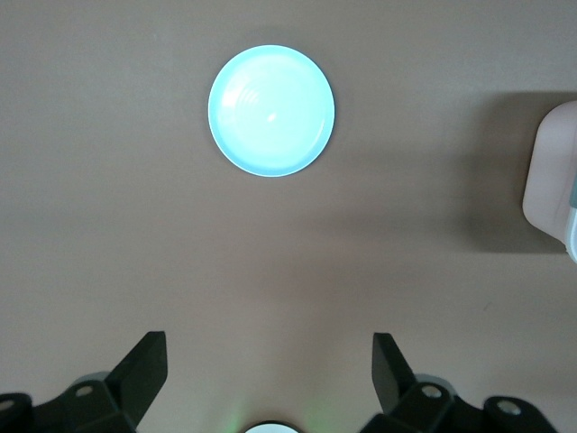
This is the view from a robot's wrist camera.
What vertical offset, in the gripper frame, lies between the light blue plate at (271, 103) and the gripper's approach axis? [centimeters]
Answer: Up 20.4 centimetres
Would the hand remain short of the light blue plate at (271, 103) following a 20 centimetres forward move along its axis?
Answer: Yes
